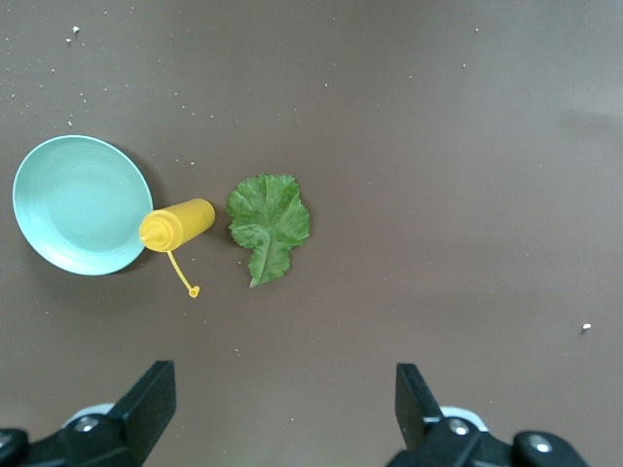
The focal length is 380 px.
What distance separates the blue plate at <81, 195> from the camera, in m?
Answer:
0.542 meters.
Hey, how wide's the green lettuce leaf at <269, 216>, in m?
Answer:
0.110 meters.
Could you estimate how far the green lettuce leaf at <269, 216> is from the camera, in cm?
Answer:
53.8 centimeters.
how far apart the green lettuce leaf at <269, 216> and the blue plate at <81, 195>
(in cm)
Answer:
27.6 centimeters.
